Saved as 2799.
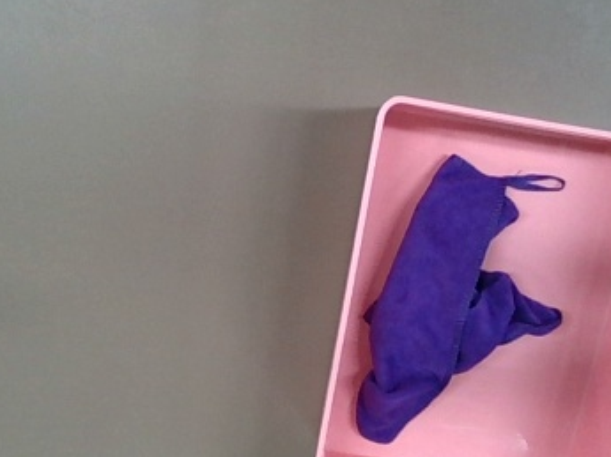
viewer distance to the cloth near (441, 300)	20.9in
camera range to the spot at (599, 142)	21.4in
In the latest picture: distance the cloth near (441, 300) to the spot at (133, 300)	10.0in
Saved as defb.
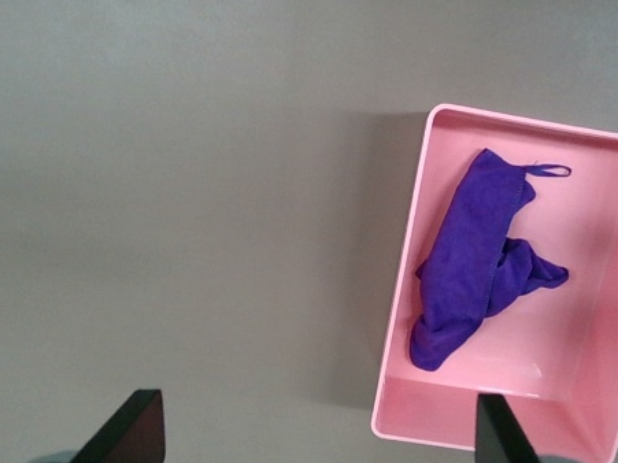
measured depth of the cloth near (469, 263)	20.5in
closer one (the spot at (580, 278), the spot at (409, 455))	the spot at (580, 278)
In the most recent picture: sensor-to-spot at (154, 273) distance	23.9in
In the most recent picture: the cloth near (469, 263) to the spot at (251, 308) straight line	9.6in
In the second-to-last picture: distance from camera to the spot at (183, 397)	23.4in
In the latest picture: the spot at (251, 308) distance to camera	23.8in
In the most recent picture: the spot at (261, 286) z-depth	23.5in
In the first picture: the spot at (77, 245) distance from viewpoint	22.2in
